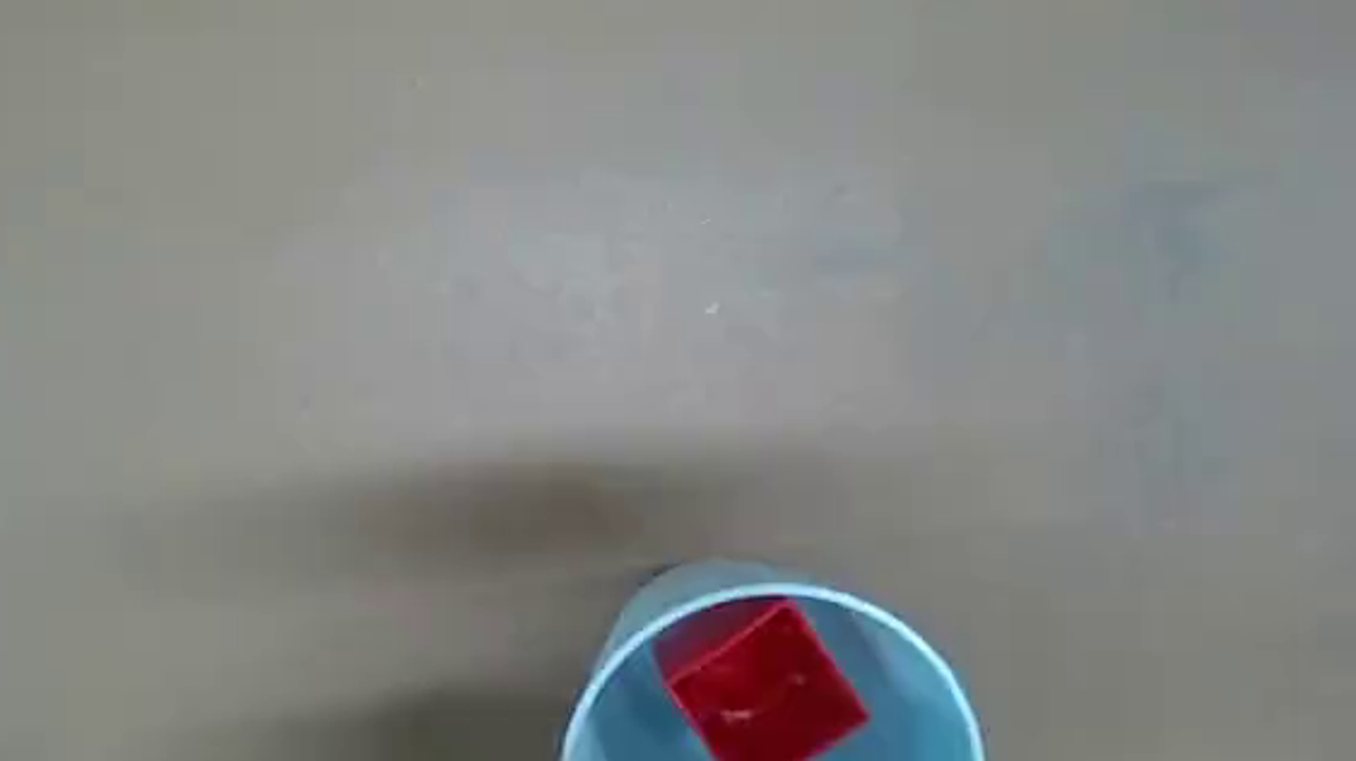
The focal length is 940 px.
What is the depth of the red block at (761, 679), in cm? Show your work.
True span: about 3.0 cm
Endpoints: (695, 725), (818, 641)
Span in the image = sqrt((818 - 695)^2 + (725 - 641)^2) = 149 px
Depth = focal length * true span / span in the image = 940 * 3.0 / 149 = 18.9 cm
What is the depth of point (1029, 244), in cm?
23.4
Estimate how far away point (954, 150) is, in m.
0.232
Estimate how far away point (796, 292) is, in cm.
23.5
